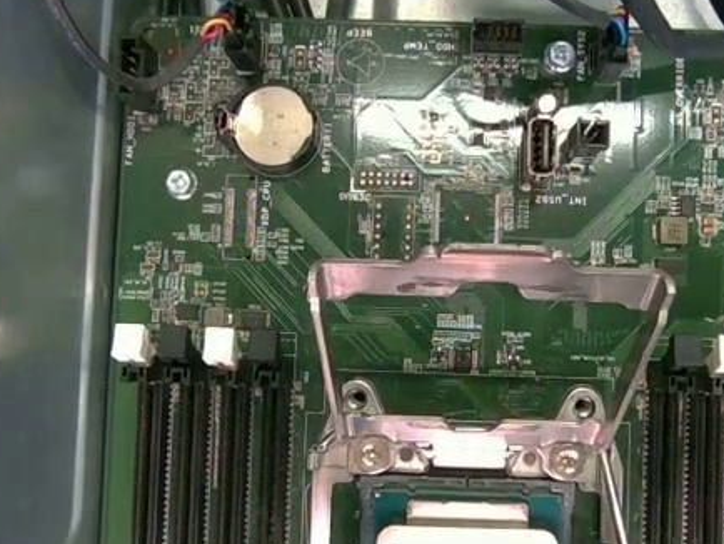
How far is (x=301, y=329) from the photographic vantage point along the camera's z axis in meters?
0.167

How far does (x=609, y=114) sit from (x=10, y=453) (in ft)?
0.512

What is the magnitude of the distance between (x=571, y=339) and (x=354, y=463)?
0.200 feet

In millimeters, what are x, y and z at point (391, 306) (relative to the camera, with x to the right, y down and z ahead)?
(7, 9, 165)

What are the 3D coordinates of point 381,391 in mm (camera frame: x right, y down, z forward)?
(5, 30, 164)

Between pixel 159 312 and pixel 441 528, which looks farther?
pixel 159 312

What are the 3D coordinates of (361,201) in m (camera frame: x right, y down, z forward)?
(0.000, -0.018, 0.169)

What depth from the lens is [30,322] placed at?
14.4cm

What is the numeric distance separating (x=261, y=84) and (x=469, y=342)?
0.082 metres

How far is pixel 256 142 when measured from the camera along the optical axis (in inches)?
6.54

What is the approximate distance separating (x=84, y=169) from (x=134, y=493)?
79 millimetres

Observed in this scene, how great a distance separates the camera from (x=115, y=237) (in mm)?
174

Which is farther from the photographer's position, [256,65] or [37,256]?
[256,65]

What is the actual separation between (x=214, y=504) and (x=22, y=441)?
46mm

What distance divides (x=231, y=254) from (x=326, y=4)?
0.077m

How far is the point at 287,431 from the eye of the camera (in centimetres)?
16.3

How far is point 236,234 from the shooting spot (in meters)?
0.171

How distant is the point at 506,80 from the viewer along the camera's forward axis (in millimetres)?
168

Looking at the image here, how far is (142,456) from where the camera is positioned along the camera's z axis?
164mm

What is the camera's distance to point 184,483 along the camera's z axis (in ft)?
0.535
